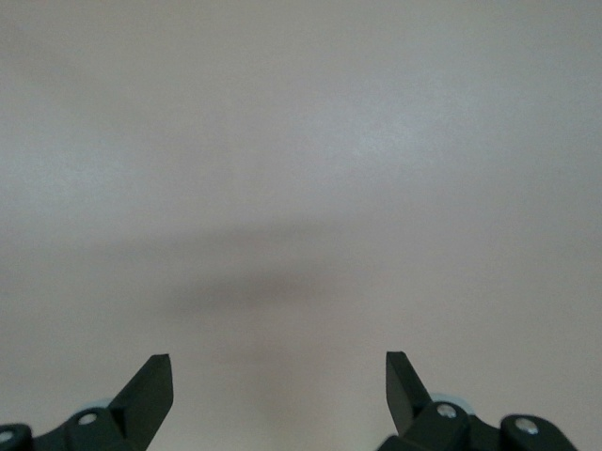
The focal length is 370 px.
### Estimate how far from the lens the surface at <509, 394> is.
24.0 inches

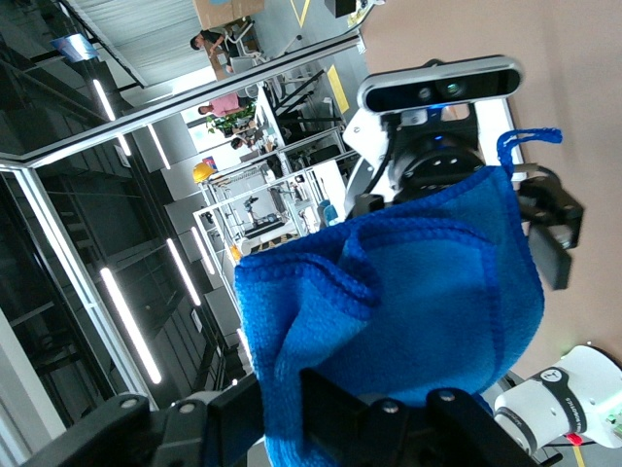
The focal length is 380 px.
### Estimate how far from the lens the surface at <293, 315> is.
4.6 inches

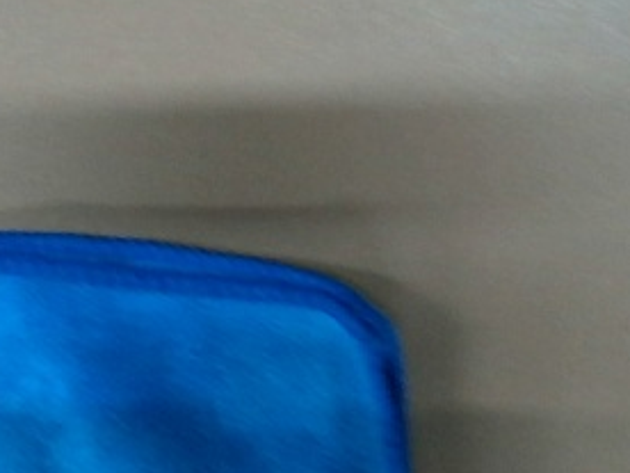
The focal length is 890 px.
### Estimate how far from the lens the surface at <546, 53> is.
7.6 inches

